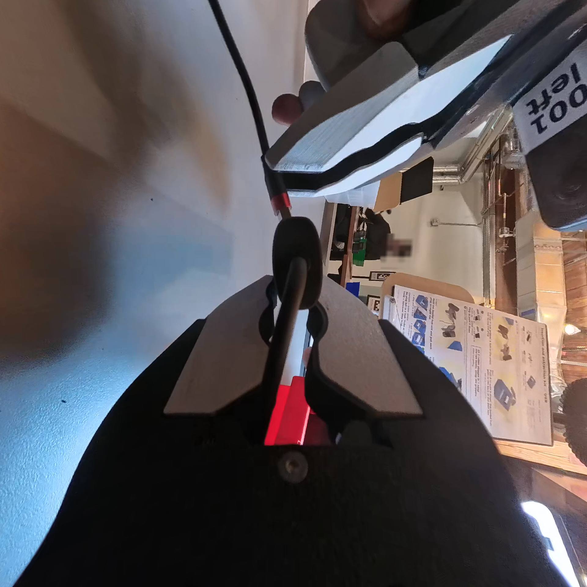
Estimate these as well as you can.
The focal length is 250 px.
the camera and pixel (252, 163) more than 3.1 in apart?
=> Yes
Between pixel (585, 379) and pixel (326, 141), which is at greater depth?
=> Pixel (585, 379)
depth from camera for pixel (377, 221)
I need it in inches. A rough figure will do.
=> 104 in
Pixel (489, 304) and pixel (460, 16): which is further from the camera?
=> Pixel (489, 304)
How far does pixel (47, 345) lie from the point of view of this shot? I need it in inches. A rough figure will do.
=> 3 in
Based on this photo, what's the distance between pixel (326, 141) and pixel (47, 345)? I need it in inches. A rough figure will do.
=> 4 in
